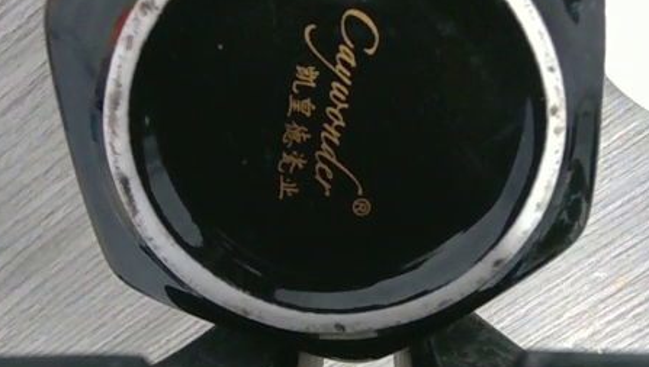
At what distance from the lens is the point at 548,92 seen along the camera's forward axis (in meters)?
0.078

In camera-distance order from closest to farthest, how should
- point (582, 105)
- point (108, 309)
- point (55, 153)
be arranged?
1. point (582, 105)
2. point (55, 153)
3. point (108, 309)

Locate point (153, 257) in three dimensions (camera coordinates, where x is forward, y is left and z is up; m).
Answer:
(0.088, 0.023, -0.010)

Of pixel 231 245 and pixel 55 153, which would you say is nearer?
pixel 231 245

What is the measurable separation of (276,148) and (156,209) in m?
0.018

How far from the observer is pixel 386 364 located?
0.703 ft

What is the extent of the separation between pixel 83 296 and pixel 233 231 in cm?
13.1

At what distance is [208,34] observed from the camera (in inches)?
3.14

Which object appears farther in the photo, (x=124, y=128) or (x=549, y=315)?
(x=549, y=315)

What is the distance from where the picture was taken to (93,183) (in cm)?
8.6

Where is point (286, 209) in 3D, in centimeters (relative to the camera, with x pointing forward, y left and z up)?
(8.8, 0.5, -0.4)

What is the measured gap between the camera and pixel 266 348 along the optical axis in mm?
87

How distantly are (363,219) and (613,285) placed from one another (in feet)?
0.493

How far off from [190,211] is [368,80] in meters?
0.030

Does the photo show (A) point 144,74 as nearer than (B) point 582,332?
Yes

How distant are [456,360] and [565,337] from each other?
15.2 cm

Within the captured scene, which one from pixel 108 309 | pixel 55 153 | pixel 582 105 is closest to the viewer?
pixel 582 105

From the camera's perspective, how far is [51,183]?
0.608 ft

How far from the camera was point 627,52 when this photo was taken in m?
0.168

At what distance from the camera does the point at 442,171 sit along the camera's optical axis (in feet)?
0.280

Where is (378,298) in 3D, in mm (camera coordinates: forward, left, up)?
(87, -8, -16)

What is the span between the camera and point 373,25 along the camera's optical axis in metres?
0.079
